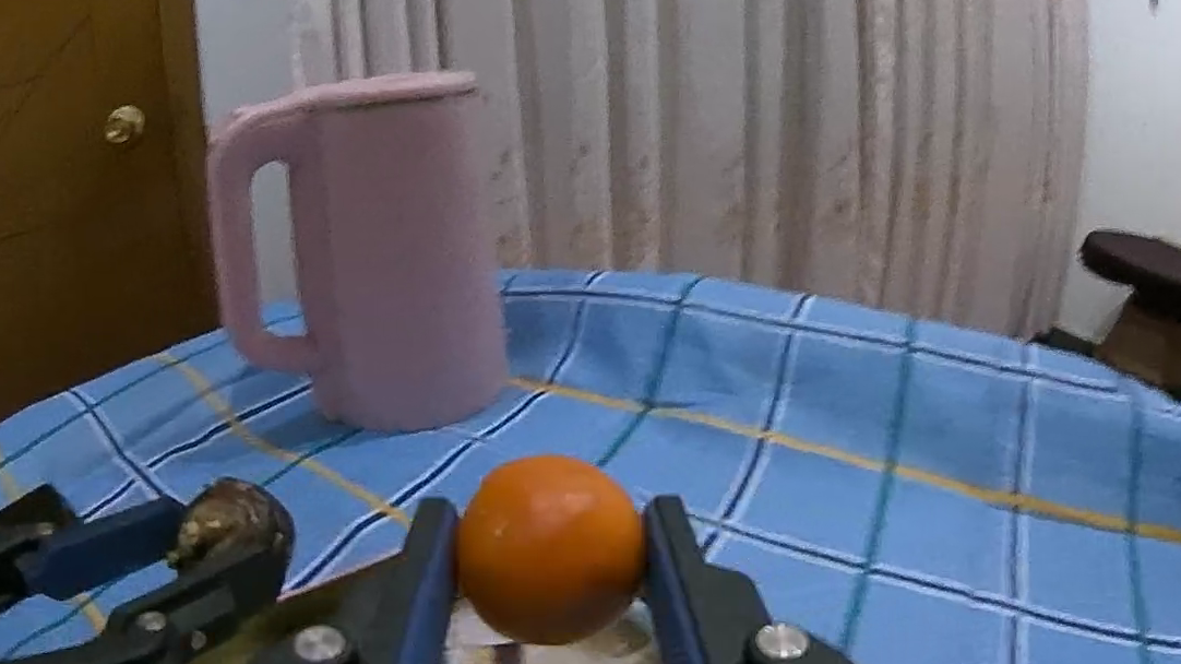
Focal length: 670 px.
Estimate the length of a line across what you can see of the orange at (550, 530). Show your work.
Real span ≈ 3.3 cm
Edge pixels: (550, 455), (550, 643)
Apparent span = 643 − 455 = 188 px
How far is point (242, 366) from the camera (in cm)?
45.1
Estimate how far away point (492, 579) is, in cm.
10.3
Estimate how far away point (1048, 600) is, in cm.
23.0
